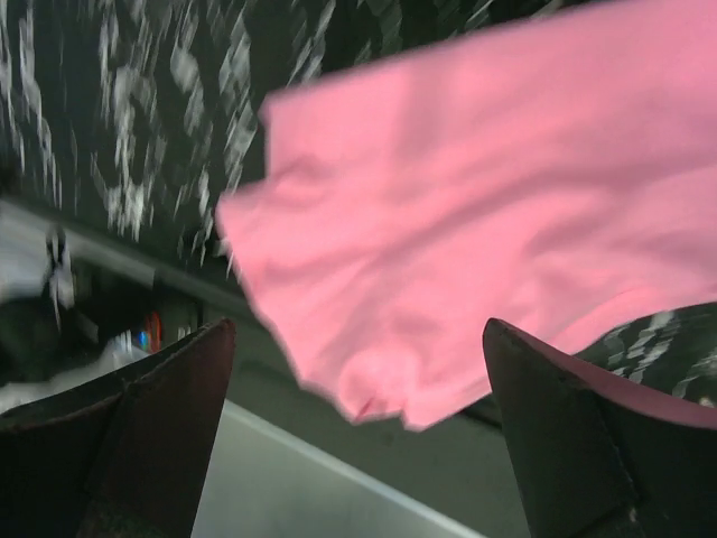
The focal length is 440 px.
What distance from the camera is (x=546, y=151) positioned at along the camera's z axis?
28.1cm

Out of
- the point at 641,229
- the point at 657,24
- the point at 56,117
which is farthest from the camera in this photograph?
the point at 56,117

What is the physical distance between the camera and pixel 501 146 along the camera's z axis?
291mm

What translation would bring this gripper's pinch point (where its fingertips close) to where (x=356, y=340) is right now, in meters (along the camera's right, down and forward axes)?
(-0.003, 0.031, 0.187)

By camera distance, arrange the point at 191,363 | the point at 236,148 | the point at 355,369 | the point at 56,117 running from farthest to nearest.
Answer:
the point at 56,117 → the point at 236,148 → the point at 355,369 → the point at 191,363

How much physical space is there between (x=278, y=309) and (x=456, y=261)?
156 mm

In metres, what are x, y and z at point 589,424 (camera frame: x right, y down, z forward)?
(0.042, 0.028, 0.081)

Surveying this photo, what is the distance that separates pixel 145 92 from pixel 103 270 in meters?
0.207

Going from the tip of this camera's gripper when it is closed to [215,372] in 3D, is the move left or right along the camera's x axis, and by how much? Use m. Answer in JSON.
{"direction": "left", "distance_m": 0.042}

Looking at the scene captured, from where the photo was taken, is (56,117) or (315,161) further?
(56,117)

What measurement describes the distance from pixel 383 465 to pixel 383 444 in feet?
0.084

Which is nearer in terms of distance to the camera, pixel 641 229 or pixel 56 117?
pixel 641 229

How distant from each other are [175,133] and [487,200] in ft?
0.957

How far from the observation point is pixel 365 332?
33.2cm

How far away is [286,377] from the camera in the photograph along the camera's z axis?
1.455ft

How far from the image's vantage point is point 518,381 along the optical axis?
0.387ft

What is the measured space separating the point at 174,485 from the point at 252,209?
29.5 centimetres

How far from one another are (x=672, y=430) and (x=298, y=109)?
336 millimetres

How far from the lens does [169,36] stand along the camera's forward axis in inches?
14.71

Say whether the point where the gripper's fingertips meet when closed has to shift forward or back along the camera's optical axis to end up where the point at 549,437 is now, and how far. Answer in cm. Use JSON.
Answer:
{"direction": "back", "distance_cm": 5.1}

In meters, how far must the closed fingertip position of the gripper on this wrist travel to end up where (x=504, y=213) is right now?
0.194

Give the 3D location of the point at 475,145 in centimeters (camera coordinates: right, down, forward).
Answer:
(7.6, -8.7, 29.8)

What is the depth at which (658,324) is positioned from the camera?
28.6 cm

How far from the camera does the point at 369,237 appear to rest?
34.5cm

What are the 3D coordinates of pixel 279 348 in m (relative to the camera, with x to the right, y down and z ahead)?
(-0.083, 0.074, 0.436)

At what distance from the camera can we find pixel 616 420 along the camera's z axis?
0.072 meters

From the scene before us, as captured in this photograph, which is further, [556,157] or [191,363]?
[556,157]
